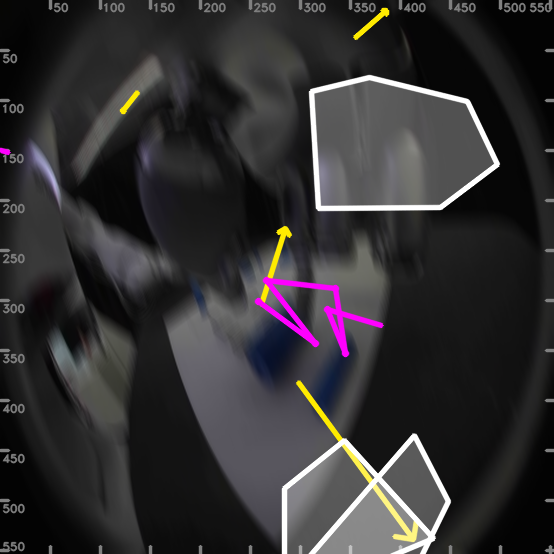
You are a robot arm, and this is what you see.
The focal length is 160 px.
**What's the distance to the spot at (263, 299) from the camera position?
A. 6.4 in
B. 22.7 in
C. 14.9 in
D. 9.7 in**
D. 9.7 in

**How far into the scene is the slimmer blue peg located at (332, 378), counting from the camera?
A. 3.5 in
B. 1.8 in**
A. 3.5 in

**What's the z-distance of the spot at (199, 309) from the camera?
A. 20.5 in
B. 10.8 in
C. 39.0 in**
B. 10.8 in

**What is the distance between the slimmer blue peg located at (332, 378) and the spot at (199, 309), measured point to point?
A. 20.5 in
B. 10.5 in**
B. 10.5 in

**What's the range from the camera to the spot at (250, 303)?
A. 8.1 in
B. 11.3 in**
A. 8.1 in

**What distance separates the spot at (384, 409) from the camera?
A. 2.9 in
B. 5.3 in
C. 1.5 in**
A. 2.9 in

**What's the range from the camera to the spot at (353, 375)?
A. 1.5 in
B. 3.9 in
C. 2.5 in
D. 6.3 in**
B. 3.9 in

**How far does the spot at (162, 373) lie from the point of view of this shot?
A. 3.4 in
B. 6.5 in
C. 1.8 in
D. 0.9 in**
B. 6.5 in

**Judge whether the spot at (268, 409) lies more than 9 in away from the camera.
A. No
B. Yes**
A. No

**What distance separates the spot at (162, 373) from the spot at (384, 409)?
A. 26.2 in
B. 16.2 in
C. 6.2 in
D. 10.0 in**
D. 10.0 in

